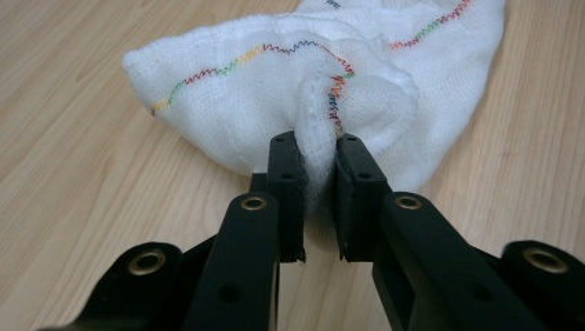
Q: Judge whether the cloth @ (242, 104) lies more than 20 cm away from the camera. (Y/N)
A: N.
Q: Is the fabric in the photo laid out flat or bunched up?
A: Bunched up
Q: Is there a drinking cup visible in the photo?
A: No, there is no drinking cup visible in the photo.
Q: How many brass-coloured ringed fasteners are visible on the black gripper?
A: Four
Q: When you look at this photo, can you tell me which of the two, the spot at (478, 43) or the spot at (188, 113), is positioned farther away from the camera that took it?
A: The spot at (478, 43).
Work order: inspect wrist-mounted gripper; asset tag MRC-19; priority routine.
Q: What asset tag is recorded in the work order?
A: The asset tag recorded in the work order is MRC-19.
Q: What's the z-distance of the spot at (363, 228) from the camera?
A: 8.3 cm.
